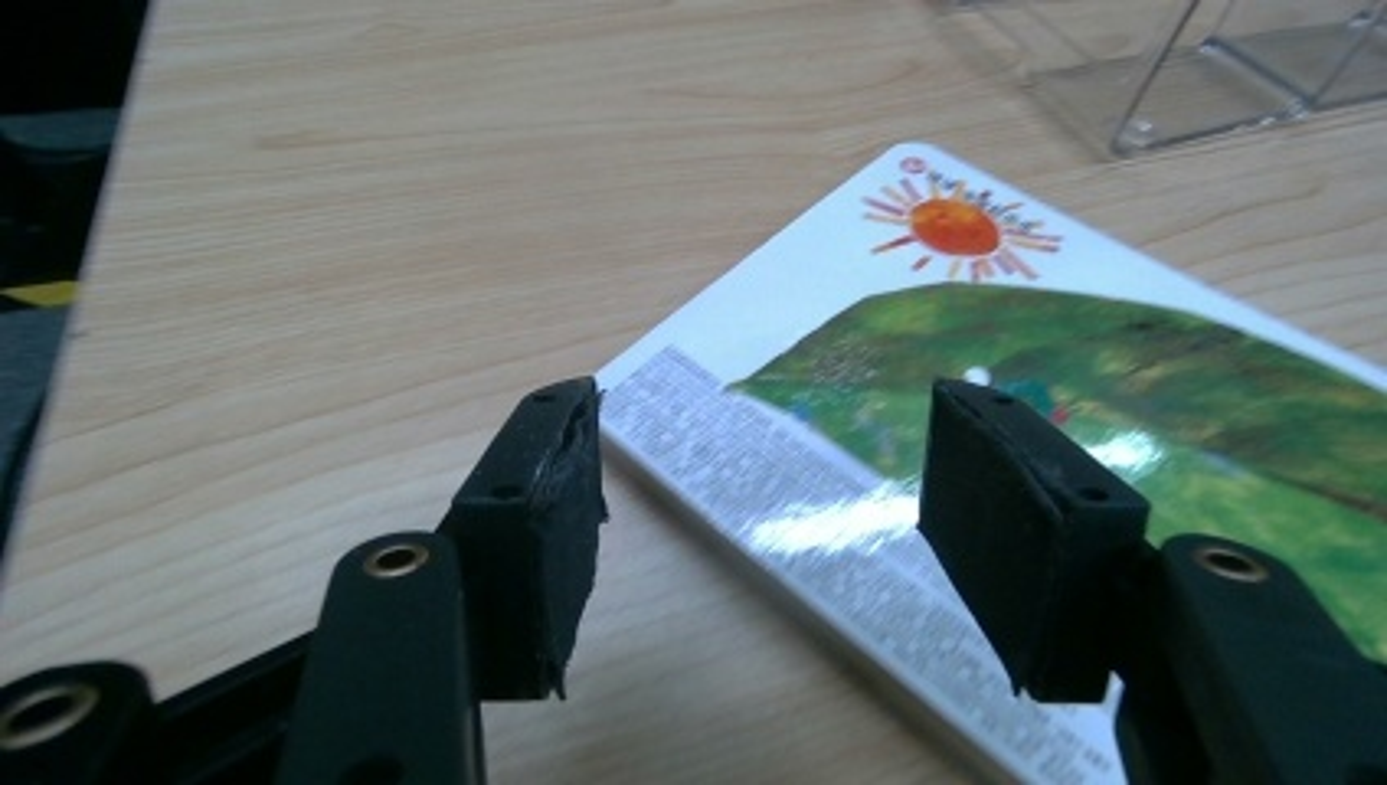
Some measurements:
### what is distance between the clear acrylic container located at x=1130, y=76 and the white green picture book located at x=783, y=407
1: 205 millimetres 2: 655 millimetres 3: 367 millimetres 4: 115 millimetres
1: 205 millimetres

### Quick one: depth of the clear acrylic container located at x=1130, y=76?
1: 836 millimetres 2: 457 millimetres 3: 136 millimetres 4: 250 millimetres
4: 250 millimetres

